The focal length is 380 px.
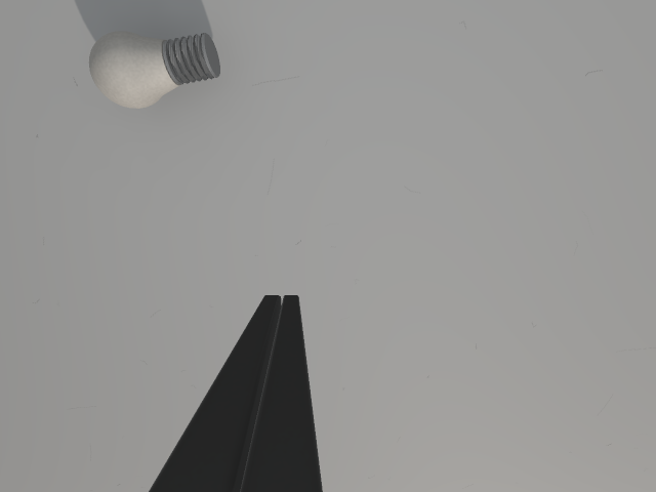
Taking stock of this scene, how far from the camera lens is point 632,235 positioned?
0.446 ft

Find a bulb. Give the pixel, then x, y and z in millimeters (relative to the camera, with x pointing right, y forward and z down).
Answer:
(150, 66), at (-48, 103, -49)

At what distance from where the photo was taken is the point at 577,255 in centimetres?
14.0

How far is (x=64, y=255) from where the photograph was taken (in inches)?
5.82

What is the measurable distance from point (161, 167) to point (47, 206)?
47 mm

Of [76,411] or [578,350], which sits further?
[76,411]

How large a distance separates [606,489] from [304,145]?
22.3 cm

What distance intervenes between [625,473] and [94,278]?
0.259m

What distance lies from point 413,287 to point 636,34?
0.338 feet

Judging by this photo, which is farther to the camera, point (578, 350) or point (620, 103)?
point (578, 350)

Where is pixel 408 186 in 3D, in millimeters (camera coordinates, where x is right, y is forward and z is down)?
(28, 132, -21)

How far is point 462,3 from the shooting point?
4.31 inches

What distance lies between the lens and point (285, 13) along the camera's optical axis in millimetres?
112

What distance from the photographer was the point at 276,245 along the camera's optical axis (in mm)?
143

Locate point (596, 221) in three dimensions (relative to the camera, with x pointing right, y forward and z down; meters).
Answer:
(0.095, 0.134, -0.008)

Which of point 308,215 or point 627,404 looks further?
point 627,404

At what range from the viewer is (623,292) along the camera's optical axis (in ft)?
0.477

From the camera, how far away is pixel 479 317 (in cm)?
15.2
